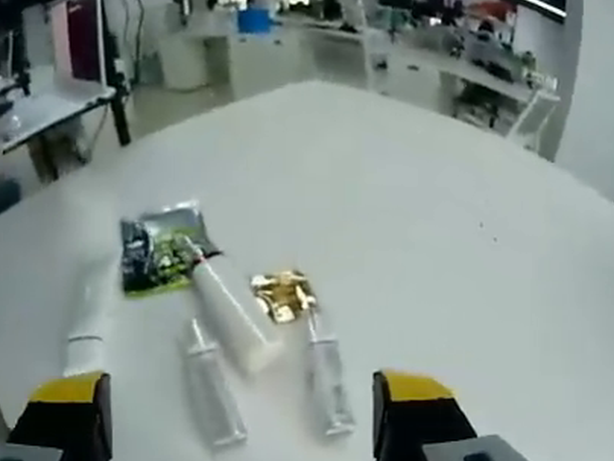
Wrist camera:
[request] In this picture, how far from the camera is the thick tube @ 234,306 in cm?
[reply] 27.4 cm
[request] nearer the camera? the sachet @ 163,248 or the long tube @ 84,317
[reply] The long tube
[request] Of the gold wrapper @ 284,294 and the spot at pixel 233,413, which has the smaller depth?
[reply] The spot at pixel 233,413
